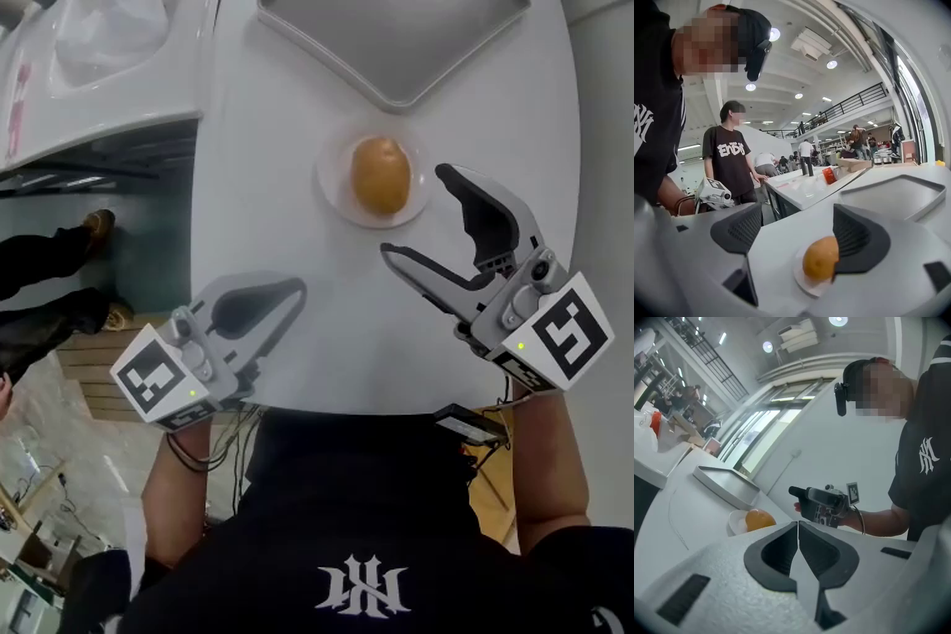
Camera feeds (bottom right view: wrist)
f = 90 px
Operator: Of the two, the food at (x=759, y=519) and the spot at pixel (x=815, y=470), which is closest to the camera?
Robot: The food at (x=759, y=519)
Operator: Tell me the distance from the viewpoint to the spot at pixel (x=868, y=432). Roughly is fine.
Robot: About 75cm
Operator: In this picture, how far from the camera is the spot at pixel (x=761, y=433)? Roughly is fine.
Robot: About 196cm
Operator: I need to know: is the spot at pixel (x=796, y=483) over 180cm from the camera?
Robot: No
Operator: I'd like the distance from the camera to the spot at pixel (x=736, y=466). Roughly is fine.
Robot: About 179cm
